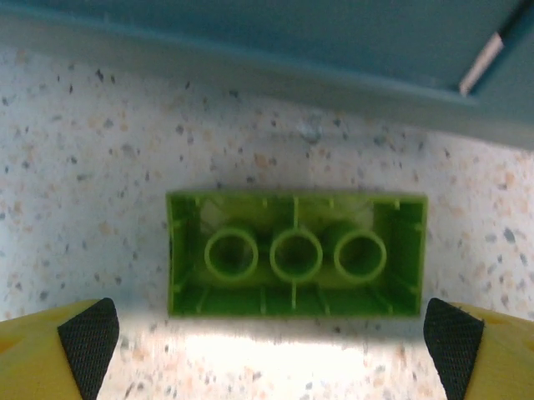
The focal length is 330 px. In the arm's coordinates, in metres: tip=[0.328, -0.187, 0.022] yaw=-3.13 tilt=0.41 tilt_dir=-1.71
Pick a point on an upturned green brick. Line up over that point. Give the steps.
Upturned green brick: at (296, 254)
Where the gripper would land: (269, 303)
Error right in the image ~ 0.007 m
Error up in the image ~ 0.018 m
Image right, in the arm's axes = (cos(yaw), sin(yaw)) = (cos(-3.13), sin(-3.13)) = (-1.000, -0.012)
Image up, in the arm's axes = (-sin(yaw), cos(yaw)) = (0.012, -1.000)
Move = error right * image right + error up * image up = 0.007 * (-1.000, -0.012) + 0.018 * (0.012, -1.000) = (-0.007, -0.018) m
Target = tip + move = (0.328, -0.187) + (-0.007, -0.018) = (0.321, -0.205) m
Distance to move = sqrt((-0.007)**2 + (-0.018)**2) = 0.019 m
Already lined up (within 0.02 m)? 0.019 < 0.02, so yes
